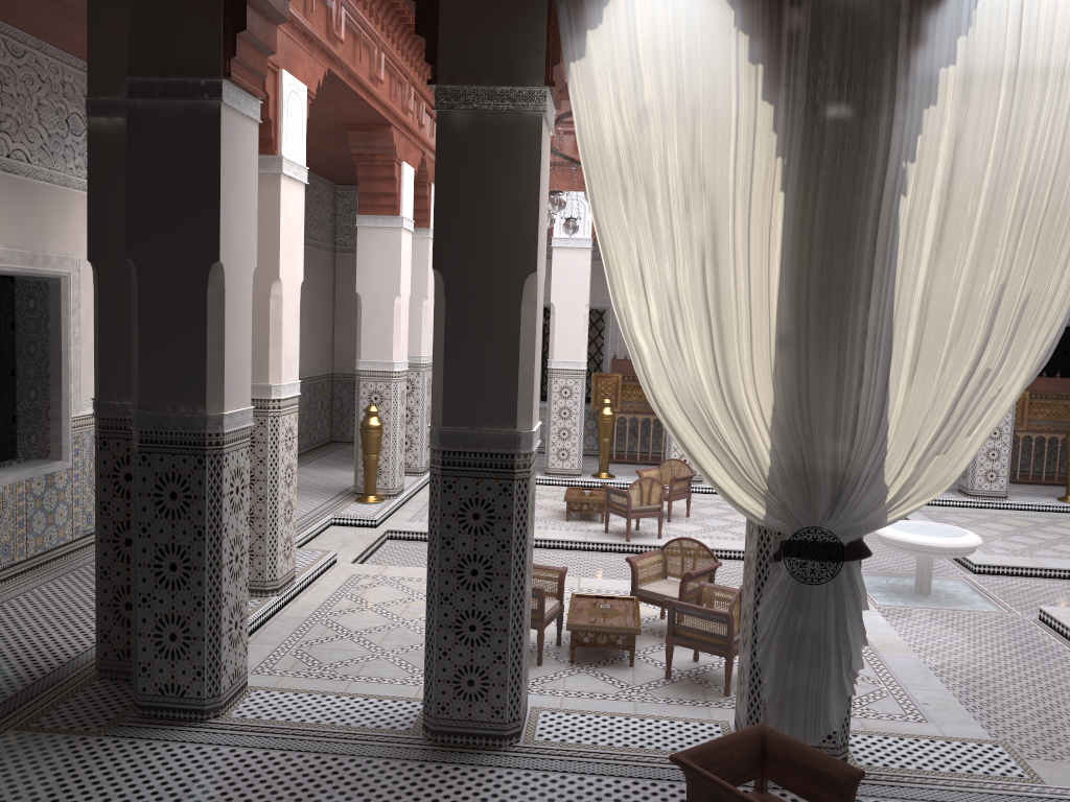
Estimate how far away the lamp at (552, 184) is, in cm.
406.4
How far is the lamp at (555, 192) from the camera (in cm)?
345.4
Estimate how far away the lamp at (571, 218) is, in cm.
435.8
